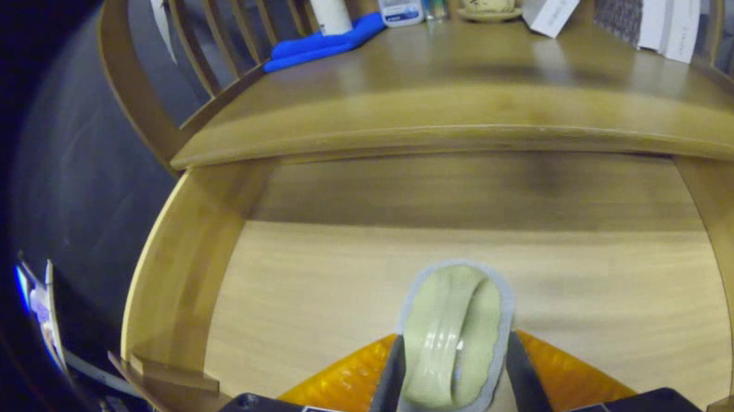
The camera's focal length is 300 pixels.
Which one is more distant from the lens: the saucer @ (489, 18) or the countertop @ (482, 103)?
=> The saucer is the farther one.
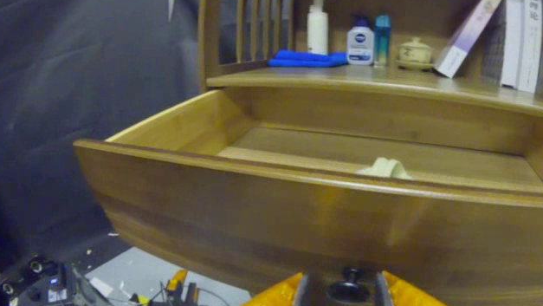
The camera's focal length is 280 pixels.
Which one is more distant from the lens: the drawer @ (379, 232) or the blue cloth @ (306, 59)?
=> The blue cloth is the farther one.
